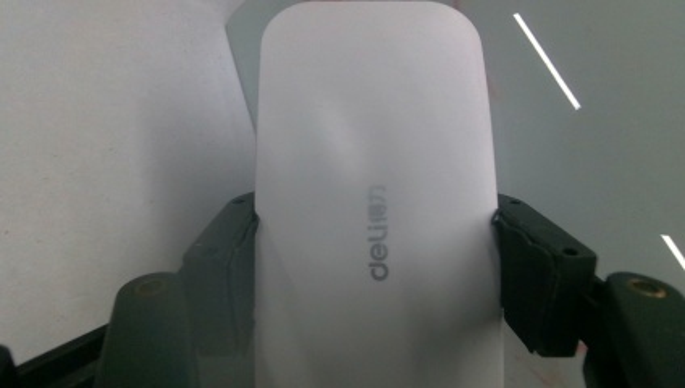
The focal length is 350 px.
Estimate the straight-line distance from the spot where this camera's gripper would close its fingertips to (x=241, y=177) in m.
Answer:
0.064

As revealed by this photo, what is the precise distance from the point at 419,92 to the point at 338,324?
0.056 m

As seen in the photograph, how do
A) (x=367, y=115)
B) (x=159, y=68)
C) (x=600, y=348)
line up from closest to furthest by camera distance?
(x=600, y=348)
(x=367, y=115)
(x=159, y=68)

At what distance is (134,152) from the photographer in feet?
0.418

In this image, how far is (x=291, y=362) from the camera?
0.071m

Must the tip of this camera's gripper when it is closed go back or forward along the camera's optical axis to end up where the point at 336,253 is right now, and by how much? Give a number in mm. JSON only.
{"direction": "back", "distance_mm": 39}

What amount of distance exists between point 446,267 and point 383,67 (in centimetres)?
5.0

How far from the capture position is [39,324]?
94 mm

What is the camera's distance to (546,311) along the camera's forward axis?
2.60 inches

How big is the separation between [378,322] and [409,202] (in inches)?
1.01

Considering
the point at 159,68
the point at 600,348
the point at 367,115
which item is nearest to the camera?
the point at 600,348

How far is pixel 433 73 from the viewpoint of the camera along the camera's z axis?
0.282ft

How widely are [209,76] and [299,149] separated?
4.10 inches

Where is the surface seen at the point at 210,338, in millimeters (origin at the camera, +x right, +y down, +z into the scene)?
(-23, 25, 61)

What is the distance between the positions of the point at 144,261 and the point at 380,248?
0.084 meters

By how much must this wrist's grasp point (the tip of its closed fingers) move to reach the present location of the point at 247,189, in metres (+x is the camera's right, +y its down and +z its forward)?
(-0.048, -0.008, 0.035)

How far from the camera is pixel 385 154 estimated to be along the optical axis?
79 mm

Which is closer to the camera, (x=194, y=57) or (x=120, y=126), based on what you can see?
(x=120, y=126)

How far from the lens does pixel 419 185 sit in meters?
0.077

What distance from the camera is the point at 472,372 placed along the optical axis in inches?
2.79

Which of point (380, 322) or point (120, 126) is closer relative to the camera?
point (380, 322)

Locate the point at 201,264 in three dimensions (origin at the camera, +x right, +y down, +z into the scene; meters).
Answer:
(-0.025, 0.013, 0.063)

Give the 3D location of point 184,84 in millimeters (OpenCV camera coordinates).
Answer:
(-68, -47, 151)

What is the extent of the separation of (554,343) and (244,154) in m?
0.129

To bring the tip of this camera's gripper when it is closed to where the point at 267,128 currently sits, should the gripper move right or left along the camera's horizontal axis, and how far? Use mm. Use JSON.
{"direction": "left", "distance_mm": 27}

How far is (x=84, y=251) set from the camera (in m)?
0.107
